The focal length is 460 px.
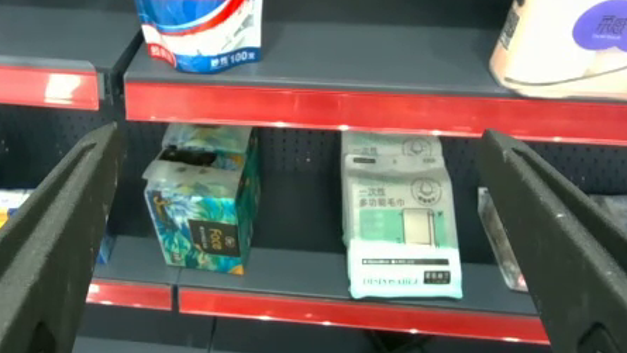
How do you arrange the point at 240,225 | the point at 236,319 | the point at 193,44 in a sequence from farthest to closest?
the point at 236,319, the point at 240,225, the point at 193,44

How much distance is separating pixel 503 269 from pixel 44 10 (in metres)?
0.77

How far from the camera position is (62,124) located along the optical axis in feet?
2.71

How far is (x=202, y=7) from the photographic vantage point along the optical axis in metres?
0.43

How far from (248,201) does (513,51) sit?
0.42m

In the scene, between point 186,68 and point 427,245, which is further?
point 427,245

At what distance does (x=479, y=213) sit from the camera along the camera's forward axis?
863 millimetres

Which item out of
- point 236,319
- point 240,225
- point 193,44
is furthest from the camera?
point 236,319

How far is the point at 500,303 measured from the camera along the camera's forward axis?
74.7cm

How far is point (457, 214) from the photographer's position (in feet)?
2.84

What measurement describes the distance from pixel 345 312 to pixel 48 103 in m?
0.50

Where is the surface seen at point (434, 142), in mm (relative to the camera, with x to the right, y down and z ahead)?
(203, -58, 804)

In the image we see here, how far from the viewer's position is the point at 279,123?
0.47m

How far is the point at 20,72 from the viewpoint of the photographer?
0.43m

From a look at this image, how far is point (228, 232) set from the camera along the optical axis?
0.65 meters

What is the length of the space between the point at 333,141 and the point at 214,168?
29.3cm

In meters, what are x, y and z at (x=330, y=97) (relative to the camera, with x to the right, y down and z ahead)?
(0.016, -0.078, 0.458)

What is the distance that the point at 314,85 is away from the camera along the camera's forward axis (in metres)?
0.46

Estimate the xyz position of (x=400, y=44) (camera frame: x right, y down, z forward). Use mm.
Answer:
(97, -149, 527)

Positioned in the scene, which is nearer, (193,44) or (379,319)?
(193,44)

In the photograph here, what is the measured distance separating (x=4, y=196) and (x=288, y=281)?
43.6cm

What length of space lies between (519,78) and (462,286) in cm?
40.4

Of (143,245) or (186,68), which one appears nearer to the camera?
(186,68)
